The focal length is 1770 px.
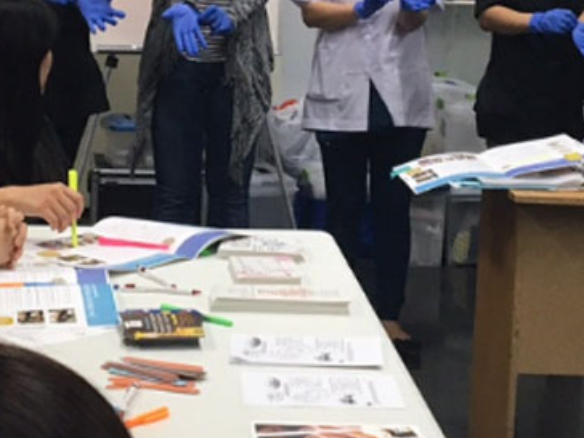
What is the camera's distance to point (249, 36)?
5027 mm

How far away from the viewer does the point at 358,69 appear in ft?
16.6

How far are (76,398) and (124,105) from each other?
5.67 m

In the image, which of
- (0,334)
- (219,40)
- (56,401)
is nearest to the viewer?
(56,401)

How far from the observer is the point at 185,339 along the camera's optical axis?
8.66 feet

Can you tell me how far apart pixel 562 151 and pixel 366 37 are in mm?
1331

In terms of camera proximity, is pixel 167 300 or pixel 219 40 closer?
pixel 167 300

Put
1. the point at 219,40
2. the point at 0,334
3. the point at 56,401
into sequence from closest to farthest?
the point at 56,401, the point at 0,334, the point at 219,40

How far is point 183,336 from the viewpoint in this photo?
2635 millimetres

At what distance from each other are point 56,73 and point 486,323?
4.62 feet

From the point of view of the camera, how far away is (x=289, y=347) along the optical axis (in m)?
2.63

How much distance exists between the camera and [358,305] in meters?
2.90

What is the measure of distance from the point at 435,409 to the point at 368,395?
85.8 inches

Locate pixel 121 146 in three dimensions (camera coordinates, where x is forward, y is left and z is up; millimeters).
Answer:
(6270, 609, 257)

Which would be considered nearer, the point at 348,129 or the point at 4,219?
the point at 4,219

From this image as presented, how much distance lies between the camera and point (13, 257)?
120 inches

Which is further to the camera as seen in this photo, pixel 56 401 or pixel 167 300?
pixel 167 300

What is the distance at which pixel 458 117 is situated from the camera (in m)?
6.42

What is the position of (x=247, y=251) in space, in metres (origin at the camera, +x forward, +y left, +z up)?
(3.26, 0.08, -0.06)

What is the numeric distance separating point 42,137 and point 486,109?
1731 mm

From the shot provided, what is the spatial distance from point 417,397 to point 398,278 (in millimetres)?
2694

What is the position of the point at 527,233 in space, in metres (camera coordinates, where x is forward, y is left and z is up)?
(3.85, -0.51, -0.03)

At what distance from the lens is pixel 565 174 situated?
151 inches
